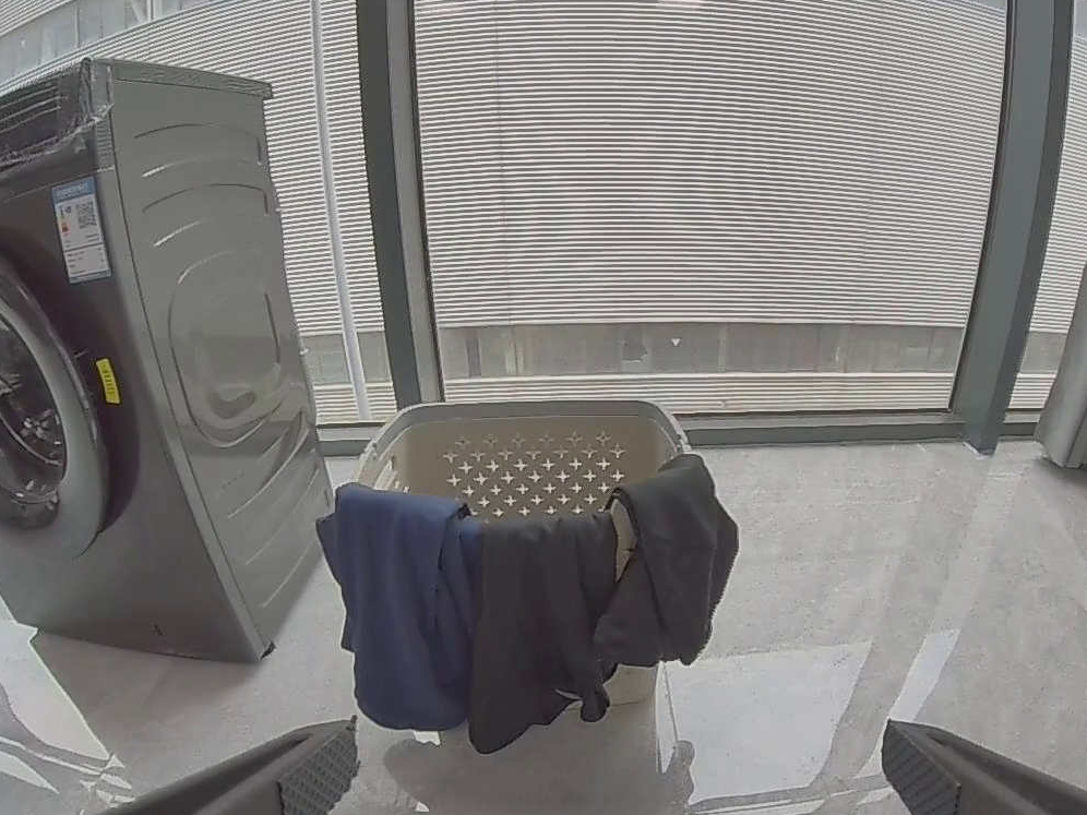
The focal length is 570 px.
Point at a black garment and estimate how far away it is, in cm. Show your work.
Location: (672, 585)
Edges: (658, 662), (682, 456)
Size in pixels = sqrt((682 - 658)**2 + (662 - 456)**2) = 207 px
Actual size ~ 21.5 cm
Depth = focal length * actual size / size in pixels = 570 * 21.5 / 207 = 59.2 cm
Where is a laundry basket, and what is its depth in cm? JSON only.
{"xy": [505, 457], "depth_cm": 80.8}
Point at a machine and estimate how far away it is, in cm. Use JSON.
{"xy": [90, 323], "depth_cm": 49.9}
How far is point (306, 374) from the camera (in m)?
0.943
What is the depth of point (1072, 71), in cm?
101.7
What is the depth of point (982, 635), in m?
0.809
